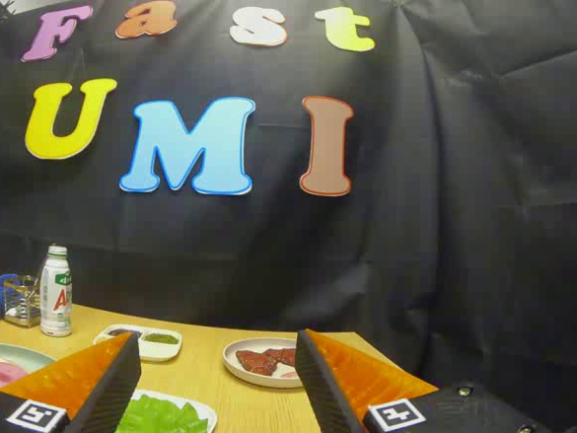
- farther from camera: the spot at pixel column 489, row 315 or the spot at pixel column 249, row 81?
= spot at pixel column 249, row 81
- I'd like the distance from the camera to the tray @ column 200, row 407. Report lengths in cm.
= 34.0
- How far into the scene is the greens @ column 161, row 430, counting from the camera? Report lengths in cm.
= 25.4
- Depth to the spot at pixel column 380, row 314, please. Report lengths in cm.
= 82.1
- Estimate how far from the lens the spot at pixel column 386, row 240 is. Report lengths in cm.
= 83.6
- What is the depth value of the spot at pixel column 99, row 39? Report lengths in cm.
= 83.3
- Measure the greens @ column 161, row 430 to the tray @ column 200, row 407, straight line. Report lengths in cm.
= 9.1
